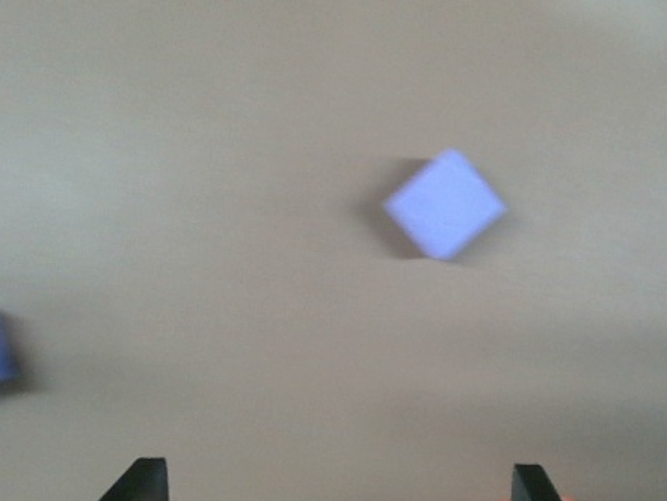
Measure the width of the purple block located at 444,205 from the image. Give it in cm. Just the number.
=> 6.6
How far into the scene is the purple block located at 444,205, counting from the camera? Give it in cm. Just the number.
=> 43.1
